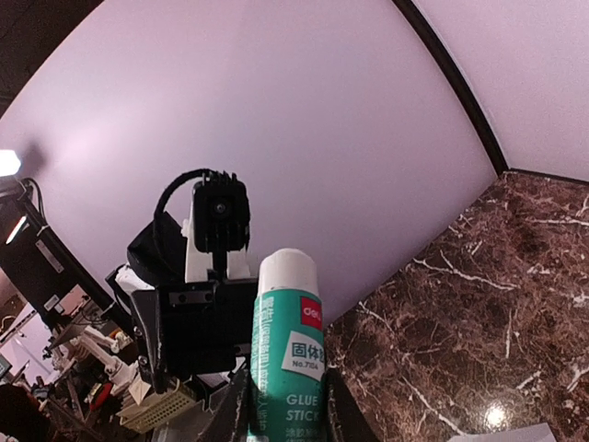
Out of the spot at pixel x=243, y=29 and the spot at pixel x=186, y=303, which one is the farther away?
the spot at pixel x=243, y=29
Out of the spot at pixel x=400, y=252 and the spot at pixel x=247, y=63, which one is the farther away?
the spot at pixel x=400, y=252
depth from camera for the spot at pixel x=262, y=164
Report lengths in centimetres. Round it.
66 cm
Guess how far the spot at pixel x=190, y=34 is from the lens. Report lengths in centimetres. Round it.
57 cm
